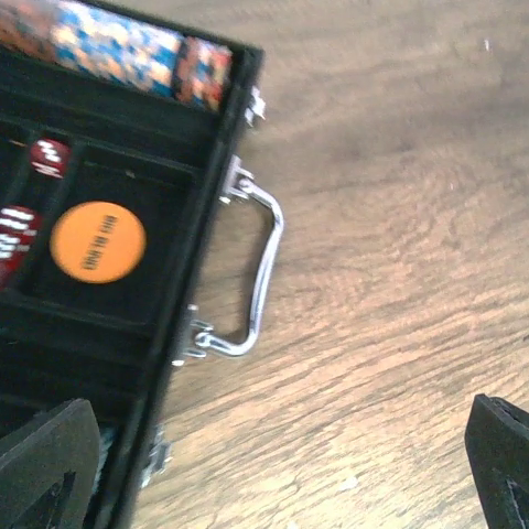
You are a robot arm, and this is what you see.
how far between the orange disc seen at <97, 239> and the case handle seen at <245, 190>
Roughly is fine. Reply in plain English.
The 3D distance between the orange disc seen at <97, 239> and the case handle seen at <245, 190> comes to 9 cm.
Give me the width of the orange disc, please. Roughly is fine. Reply in plain English.
To fit around the orange disc, the fingers should spread 5 cm.
